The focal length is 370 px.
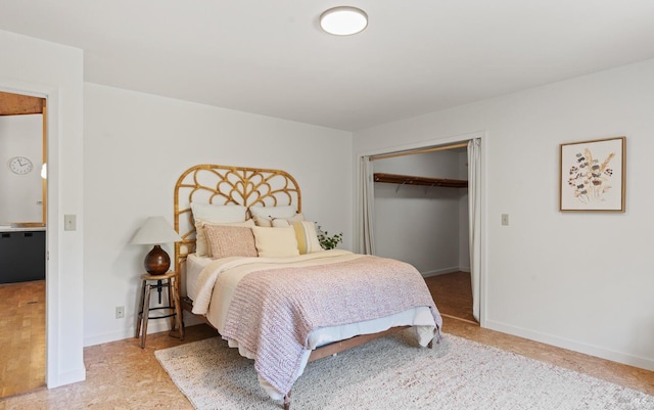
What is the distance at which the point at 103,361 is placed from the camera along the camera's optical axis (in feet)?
9.75

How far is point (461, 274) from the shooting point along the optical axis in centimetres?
665

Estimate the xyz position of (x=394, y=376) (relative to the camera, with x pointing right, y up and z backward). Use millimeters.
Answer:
(499, -1260, -2711)

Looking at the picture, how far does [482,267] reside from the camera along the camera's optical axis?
12.6 ft

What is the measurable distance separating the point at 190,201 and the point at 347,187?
2.31 meters

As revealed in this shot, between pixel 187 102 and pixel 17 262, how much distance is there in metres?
4.36

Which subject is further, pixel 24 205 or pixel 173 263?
pixel 24 205

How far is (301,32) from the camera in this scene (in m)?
2.38

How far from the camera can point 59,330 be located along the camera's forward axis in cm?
254

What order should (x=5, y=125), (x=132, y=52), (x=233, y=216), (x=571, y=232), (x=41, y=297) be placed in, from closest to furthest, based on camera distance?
1. (x=132, y=52)
2. (x=571, y=232)
3. (x=233, y=216)
4. (x=41, y=297)
5. (x=5, y=125)

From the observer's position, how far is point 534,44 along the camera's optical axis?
2553 mm

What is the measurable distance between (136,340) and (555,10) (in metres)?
4.13

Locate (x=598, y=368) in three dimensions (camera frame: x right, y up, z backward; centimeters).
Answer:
(209, -126, -284)

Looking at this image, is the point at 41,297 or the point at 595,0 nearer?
the point at 595,0

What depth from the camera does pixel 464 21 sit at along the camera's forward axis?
224cm

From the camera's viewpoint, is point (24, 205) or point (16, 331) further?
point (24, 205)

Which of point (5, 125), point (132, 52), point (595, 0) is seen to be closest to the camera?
point (595, 0)

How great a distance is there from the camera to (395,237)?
19.7 feet

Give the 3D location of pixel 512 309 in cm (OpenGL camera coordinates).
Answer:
(182, -102, -362)

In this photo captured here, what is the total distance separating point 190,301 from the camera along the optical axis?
3.64 meters

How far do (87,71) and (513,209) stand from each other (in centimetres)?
402

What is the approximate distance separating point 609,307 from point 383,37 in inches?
110

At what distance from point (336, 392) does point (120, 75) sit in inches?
121
